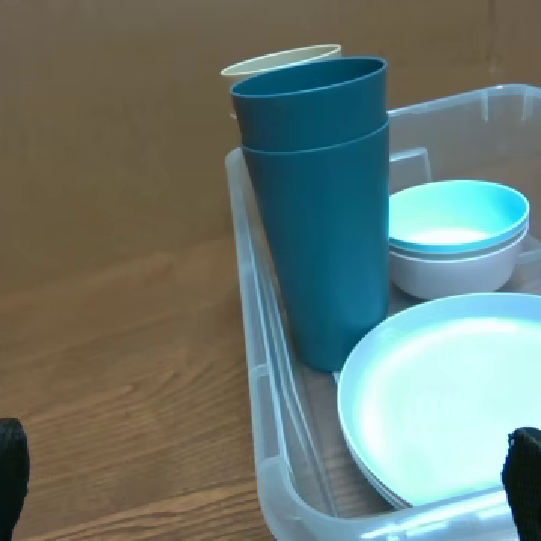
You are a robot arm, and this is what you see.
Cam-frame TCP up/down to face the blue cup at (310,105)	up
gripper lateral delta to the blue cup at (310,105)	2 cm to the right
the small light-blue round bowl at (454,217) horizontal side vs hand	right
distance from camera to the blue cup at (310,105)	24 cm
